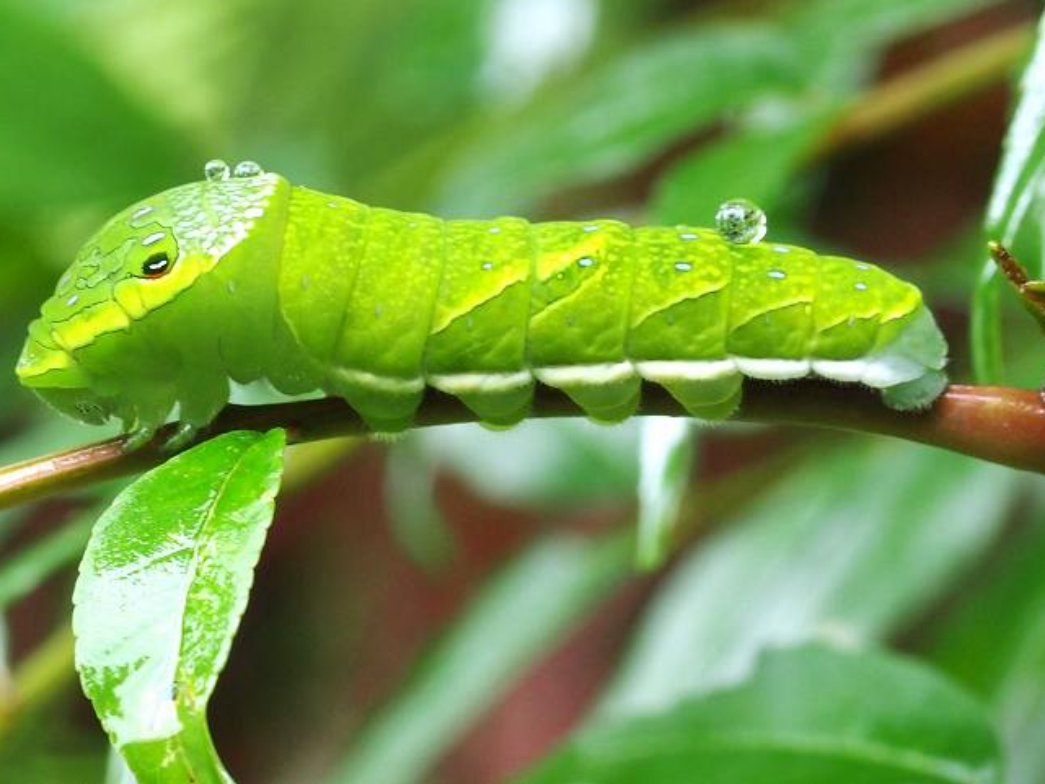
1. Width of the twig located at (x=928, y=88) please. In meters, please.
0.003 meters
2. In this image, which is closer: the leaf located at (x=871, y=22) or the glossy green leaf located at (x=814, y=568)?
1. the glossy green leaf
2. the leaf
2
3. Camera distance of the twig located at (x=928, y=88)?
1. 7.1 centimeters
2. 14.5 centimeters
2
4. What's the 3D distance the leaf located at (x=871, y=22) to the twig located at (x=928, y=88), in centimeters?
1.9 centimeters
